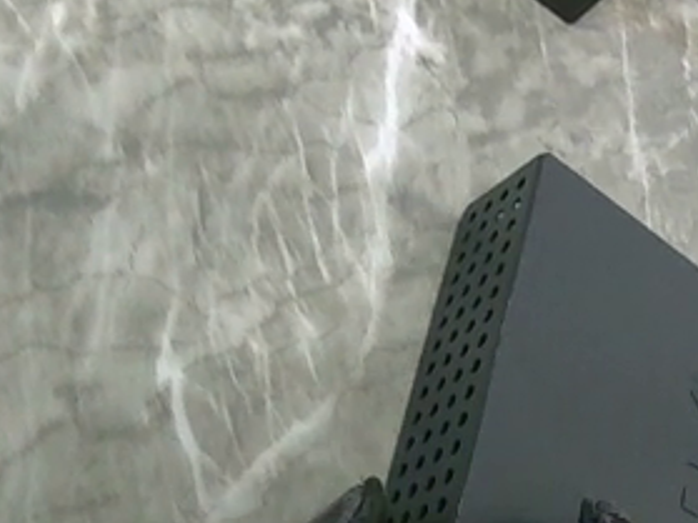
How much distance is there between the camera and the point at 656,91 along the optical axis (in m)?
0.253

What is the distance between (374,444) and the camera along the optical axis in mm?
166

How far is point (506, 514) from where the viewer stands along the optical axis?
0.141 meters

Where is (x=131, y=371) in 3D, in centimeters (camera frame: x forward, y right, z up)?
(15.1, -3.1, -1.7)

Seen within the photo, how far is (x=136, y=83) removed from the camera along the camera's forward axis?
0.173 m

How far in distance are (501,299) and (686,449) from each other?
0.044 meters

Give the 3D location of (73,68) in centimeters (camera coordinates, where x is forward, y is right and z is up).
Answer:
(16.8, -4.2, 2.9)

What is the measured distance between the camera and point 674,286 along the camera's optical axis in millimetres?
183

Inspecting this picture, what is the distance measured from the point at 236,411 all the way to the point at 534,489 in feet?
0.157

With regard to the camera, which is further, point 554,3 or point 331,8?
point 554,3

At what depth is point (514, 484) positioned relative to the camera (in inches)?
5.65

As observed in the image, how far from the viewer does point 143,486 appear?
14.4cm

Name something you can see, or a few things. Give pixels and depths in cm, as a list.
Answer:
- black switch [656, 444]: 16.3 cm

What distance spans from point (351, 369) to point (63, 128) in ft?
0.190

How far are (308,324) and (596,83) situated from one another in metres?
0.111

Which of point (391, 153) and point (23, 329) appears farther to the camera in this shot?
point (391, 153)

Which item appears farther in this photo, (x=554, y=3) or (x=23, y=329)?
(x=554, y=3)

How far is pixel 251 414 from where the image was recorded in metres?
0.157
